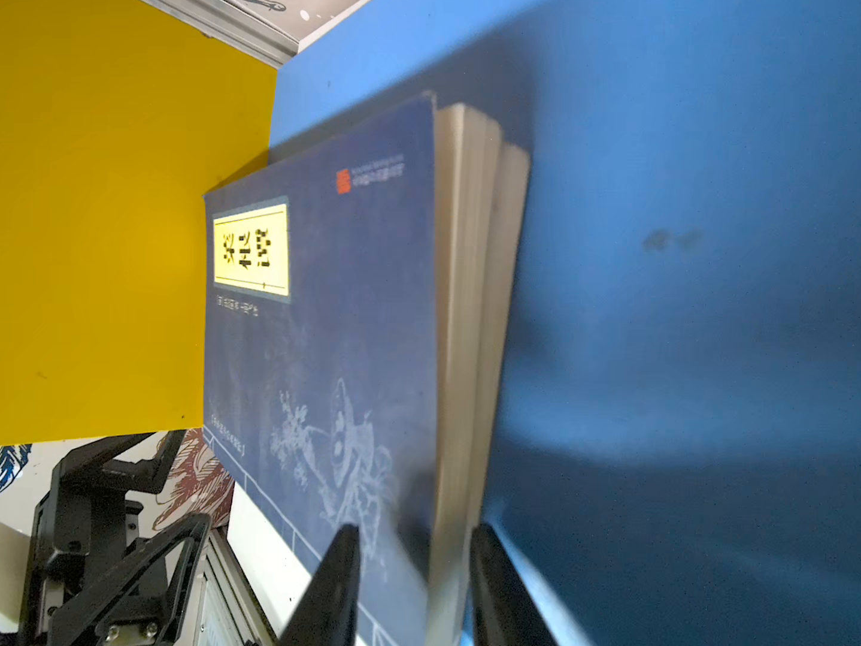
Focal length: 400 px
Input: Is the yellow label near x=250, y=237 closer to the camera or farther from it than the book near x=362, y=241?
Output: Farther.
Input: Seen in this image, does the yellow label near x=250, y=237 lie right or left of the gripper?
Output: Left.
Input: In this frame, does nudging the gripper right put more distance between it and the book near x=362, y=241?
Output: Yes.
